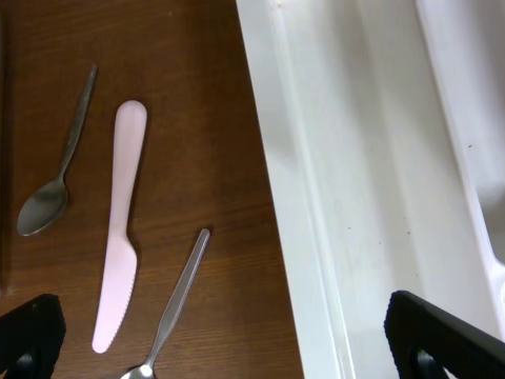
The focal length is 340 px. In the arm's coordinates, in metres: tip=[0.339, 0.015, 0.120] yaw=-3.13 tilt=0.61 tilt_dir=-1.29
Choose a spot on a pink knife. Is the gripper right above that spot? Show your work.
Pink knife: at (118, 220)
Where the gripper would land: (262, 267)
Offset right in the picture: about -0.101 m
Offset up in the picture: about 0.030 m
Picture right, in the arm's axes = (cos(yaw), sin(yaw)) = (cos(-3.13), sin(-3.13)) = (-1.000, -0.012)
Picture up, in the arm's axes = (-sin(yaw), cos(yaw)) = (0.012, -1.000)
Move = offset right * picture right + offset up * picture up = -0.101 * (-1.000, -0.012) + 0.030 * (0.012, -1.000) = (0.101, -0.029) m
Target = tip + move = (0.339, 0.015) + (0.101, -0.029) = (0.440, -0.014) m
Length of the move = sqrt(0.101^2 + (-0.029)^2) = 0.105 m
Lined up (within 0.02 m)? 0.105 >= 0.02, so no
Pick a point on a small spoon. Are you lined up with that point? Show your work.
Small spoon: at (46, 205)
Where the gripper would land: (262, 267)
Offset right in the picture: about -0.160 m
Offset up in the picture: about 0.041 m
Picture right, in the arm's axes = (cos(yaw), sin(yaw)) = (cos(-3.13), sin(-3.13)) = (-1.000, -0.012)
Picture up, in the arm's axes = (-sin(yaw), cos(yaw)) = (0.012, -1.000)
Move = offset right * picture right + offset up * picture up = -0.160 * (-1.000, -0.012) + 0.041 * (0.012, -1.000) = (0.160, -0.039) m
Target = tip + move = (0.339, 0.015) + (0.160, -0.039) = (0.499, -0.024) m
Length of the move = sqrt(0.160^2 + (-0.039)^2) = 0.165 m
Lined up (within 0.02 m)? 0.165 >= 0.02, so no
